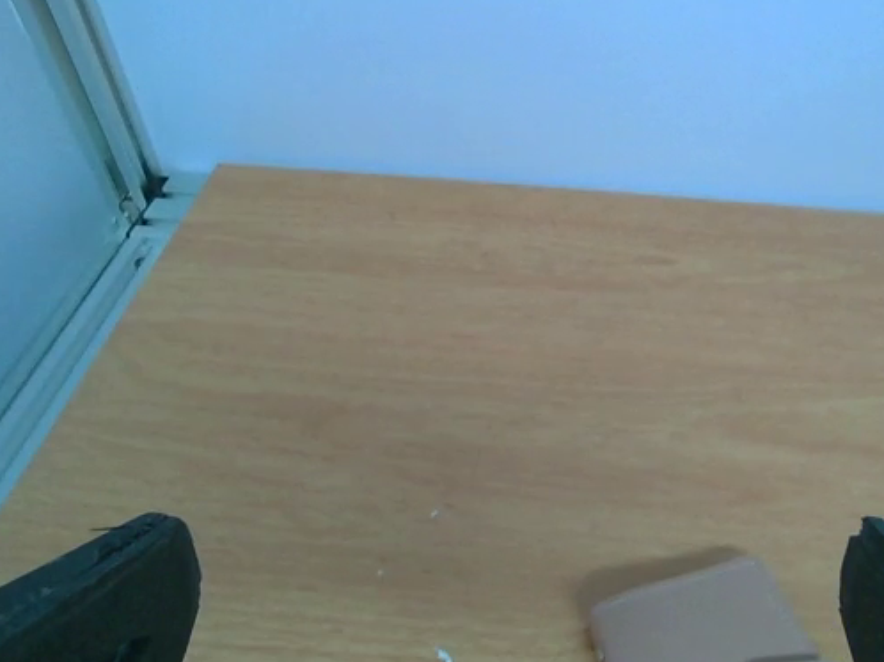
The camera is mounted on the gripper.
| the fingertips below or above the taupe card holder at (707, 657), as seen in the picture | above |
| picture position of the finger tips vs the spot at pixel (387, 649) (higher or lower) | higher |
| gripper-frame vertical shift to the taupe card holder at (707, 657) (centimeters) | down by 15.6 |
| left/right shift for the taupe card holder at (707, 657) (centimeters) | right by 6.9 |
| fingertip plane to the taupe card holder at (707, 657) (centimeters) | 10.4 |
